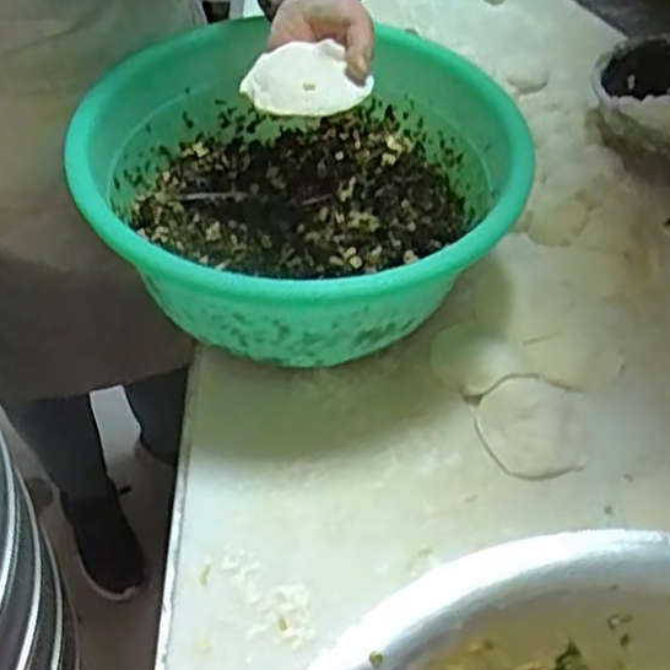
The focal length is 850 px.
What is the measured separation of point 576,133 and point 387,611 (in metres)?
0.595

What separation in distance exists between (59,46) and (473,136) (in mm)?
364

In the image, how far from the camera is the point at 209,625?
1.922 feet

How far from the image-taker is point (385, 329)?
67.9 cm

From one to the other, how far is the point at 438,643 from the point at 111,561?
1.046 m

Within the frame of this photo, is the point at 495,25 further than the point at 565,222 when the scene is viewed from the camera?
Yes

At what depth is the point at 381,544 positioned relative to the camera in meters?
0.620

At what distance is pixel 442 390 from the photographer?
705 mm

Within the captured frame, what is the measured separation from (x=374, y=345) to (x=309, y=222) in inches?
7.07

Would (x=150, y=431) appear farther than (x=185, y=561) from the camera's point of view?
Yes

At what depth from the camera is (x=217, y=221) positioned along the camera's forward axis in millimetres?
799

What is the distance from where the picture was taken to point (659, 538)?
1.583 feet

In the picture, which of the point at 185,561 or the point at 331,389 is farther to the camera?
the point at 331,389

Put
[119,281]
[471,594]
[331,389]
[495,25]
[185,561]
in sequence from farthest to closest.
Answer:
1. [495,25]
2. [119,281]
3. [331,389]
4. [185,561]
5. [471,594]

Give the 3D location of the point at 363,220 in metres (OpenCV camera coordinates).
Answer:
(0.027, -0.110, 0.807)

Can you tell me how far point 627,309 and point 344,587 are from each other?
35.5 cm

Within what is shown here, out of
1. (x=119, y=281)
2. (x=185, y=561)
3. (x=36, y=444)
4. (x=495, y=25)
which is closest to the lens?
(x=185, y=561)

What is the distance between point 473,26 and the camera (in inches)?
40.68

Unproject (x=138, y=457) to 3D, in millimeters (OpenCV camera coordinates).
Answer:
(-341, 211, 1477)

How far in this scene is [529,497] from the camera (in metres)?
0.645

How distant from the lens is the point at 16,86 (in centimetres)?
69.4

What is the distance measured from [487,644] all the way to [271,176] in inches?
20.18

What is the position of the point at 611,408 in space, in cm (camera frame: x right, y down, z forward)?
(22.2, 5.8, 69.5)
